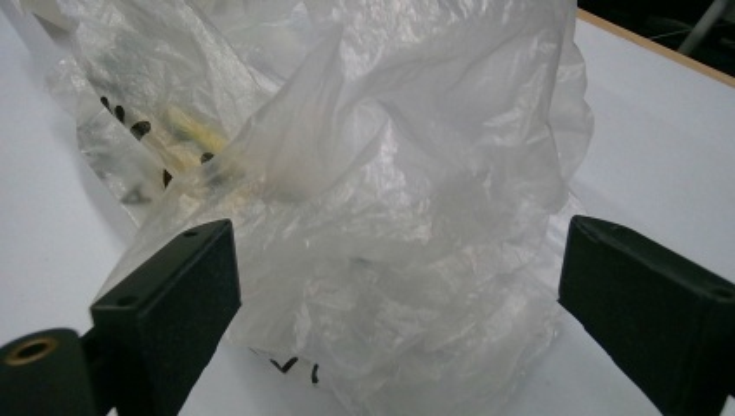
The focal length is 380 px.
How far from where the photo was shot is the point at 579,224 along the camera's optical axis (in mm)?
86

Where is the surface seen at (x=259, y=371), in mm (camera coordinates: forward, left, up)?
(155, 44, -67)

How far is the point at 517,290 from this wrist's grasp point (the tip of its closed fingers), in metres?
0.08

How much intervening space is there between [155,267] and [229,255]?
0.02 m

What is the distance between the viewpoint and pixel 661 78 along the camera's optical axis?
28.6 cm

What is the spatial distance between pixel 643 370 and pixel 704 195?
21.2 centimetres

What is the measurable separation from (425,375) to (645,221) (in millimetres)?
155

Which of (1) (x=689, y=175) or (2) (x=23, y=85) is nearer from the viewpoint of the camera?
(1) (x=689, y=175)

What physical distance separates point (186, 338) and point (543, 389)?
0.14 m

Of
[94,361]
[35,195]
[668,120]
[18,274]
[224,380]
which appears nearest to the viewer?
[94,361]

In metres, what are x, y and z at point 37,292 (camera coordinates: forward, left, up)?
(0.173, 0.152, -0.038)

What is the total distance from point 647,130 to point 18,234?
37.7 centimetres

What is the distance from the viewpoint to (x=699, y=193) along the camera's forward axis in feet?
0.72

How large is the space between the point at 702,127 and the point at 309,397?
0.990ft

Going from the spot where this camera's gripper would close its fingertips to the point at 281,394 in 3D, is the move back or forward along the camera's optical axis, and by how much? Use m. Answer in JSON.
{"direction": "forward", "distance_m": 0.038}

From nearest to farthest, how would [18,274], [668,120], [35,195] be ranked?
[18,274]
[35,195]
[668,120]

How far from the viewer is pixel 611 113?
26.0 cm

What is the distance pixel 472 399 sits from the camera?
14.3 centimetres

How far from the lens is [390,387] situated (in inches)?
5.78

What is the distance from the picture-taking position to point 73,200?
20.5 cm

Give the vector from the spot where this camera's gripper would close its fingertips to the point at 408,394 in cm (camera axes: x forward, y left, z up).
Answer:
(3.2, -0.7, -6.3)

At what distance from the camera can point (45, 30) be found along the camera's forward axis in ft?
0.99

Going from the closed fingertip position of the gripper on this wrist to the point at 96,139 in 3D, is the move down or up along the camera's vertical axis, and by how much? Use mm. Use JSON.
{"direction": "up", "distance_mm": 48}

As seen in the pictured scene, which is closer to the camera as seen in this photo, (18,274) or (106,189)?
(18,274)

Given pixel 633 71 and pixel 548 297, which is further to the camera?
pixel 633 71

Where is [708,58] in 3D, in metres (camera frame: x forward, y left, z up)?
(1.445, -1.320, 0.584)

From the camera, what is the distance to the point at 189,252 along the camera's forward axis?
0.239 ft
